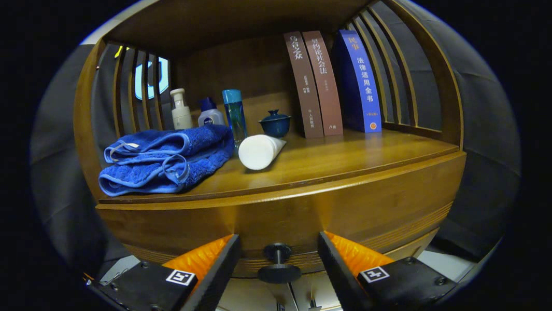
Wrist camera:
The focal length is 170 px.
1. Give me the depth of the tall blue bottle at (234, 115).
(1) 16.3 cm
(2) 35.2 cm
(2)
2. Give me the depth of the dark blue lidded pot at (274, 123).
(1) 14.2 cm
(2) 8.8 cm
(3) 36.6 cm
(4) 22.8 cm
(3)
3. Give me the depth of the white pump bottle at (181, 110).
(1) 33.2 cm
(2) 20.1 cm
(1)
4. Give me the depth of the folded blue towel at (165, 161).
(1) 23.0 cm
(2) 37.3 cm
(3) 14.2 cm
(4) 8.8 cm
(3)
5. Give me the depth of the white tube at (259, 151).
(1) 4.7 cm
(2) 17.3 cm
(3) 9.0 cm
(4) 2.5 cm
(2)
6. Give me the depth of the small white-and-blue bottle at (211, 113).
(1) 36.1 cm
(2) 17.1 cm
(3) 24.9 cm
(1)
